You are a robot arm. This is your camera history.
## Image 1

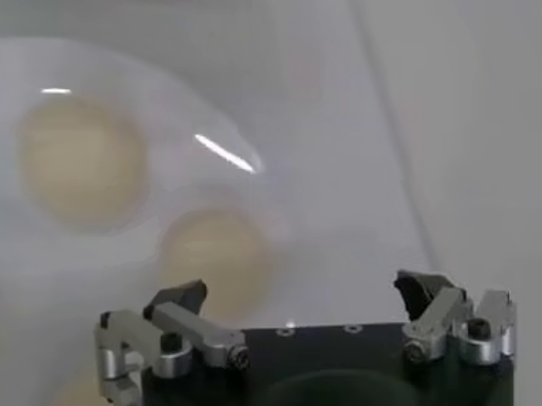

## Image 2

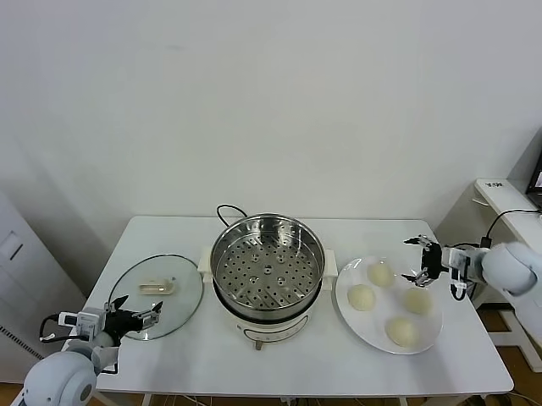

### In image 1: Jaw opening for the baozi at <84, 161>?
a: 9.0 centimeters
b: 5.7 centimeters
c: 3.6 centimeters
a

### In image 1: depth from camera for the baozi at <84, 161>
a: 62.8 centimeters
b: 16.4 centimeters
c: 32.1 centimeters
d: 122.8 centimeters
c

